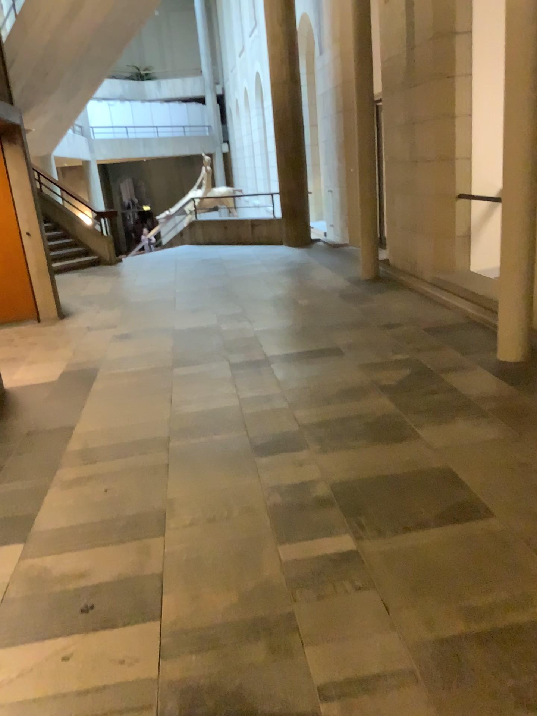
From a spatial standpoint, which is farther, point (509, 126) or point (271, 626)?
point (509, 126)

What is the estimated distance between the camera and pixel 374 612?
6.53ft

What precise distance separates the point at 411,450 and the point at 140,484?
1.38 m

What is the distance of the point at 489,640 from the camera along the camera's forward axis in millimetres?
1838

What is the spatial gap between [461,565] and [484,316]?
115 inches

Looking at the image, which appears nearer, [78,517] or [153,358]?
[78,517]

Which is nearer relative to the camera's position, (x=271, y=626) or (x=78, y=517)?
(x=271, y=626)

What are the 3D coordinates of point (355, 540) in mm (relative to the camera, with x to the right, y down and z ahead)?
(349, 753, 2377)

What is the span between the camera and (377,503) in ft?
8.55

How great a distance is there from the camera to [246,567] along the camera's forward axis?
228 cm

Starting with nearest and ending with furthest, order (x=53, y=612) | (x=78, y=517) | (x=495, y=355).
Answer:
(x=53, y=612) < (x=78, y=517) < (x=495, y=355)

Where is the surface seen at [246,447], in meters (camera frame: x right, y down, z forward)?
(-0.11, 0.53, 3.24)

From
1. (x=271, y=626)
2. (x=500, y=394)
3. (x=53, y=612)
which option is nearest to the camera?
(x=271, y=626)

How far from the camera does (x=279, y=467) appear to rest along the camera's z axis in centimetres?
300

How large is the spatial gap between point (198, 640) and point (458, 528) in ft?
3.62

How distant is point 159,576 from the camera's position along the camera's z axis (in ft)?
7.46

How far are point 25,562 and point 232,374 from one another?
84.6 inches

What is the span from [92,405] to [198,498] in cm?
158

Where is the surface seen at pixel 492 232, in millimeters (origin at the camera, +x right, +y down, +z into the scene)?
(1624, -852, 4320)

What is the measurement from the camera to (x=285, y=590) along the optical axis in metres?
2.13

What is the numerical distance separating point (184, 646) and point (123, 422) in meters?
1.99

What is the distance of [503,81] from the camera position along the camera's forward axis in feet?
12.4

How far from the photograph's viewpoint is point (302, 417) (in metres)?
3.55
